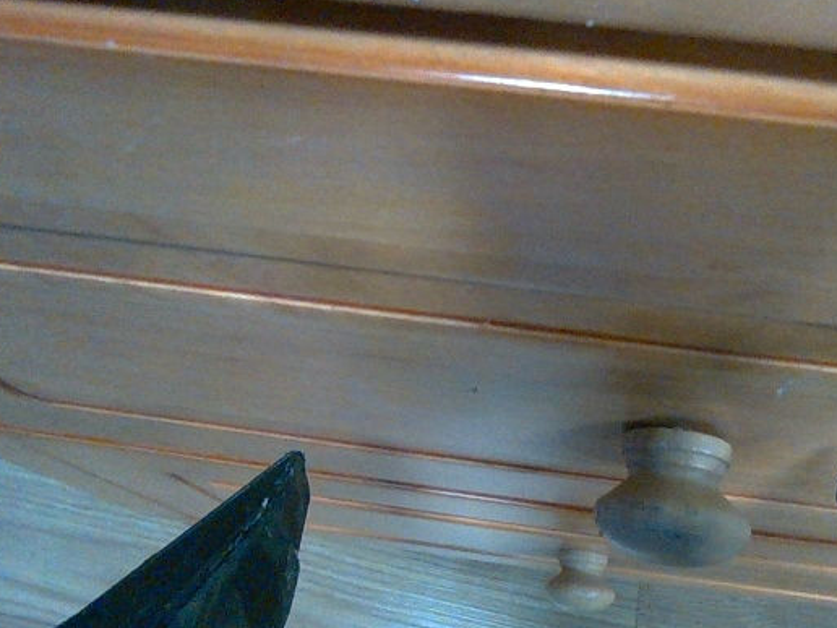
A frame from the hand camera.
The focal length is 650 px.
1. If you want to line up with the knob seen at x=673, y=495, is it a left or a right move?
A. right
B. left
A.
